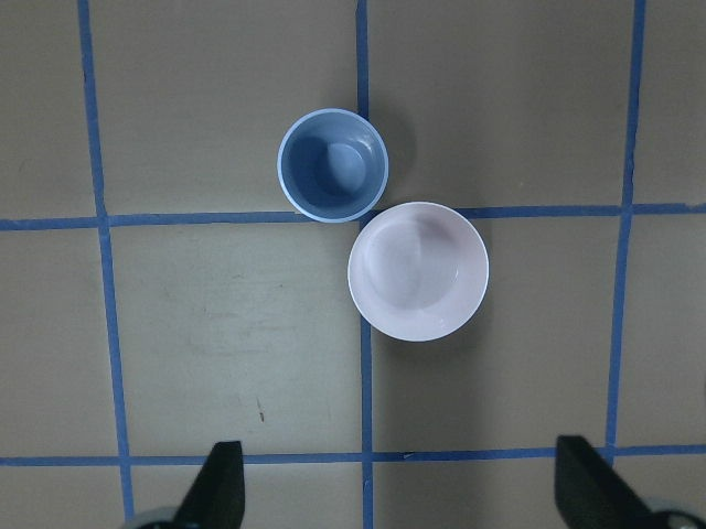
distance from camera to point (x=491, y=393), in millimetres? 499
distance from camera to point (x=303, y=176), in millimetres? 444
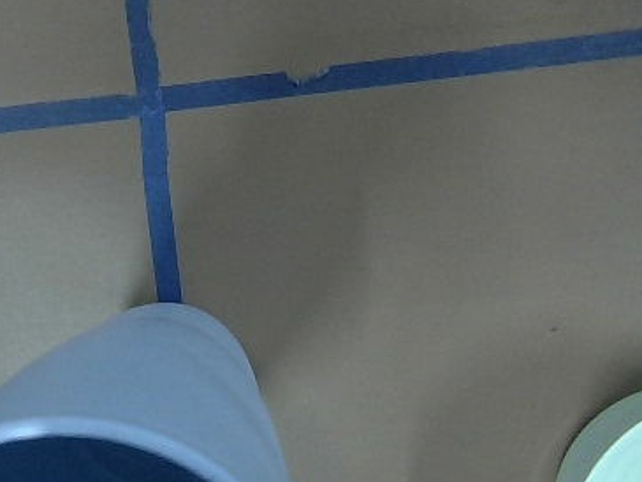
distance from camera to point (x=519, y=57), in millimetres? 326
distance from camera to point (x=525, y=167), in millimetres? 331
